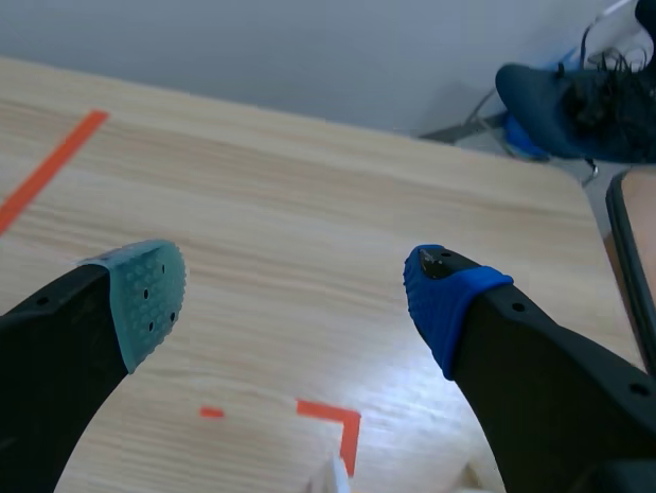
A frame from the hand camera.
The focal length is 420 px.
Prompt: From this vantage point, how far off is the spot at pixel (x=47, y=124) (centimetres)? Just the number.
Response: 42.1

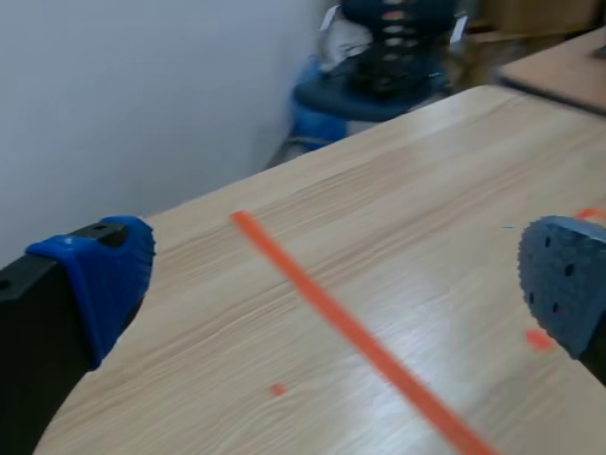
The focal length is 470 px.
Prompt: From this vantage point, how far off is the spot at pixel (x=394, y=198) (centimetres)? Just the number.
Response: 54.2

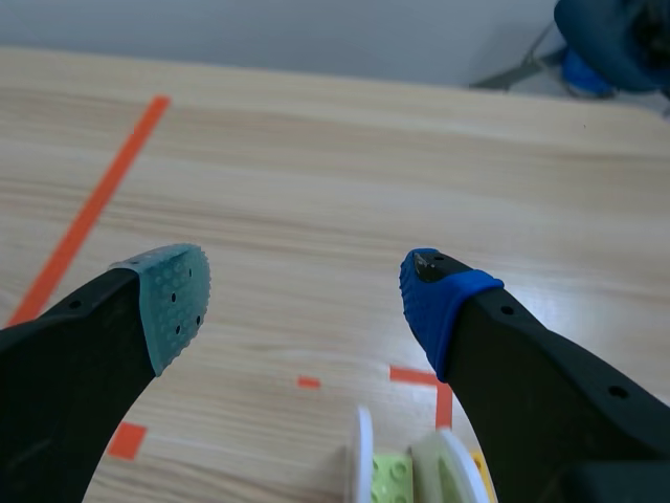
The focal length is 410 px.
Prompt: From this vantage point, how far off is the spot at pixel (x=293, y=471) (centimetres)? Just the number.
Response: 25.7

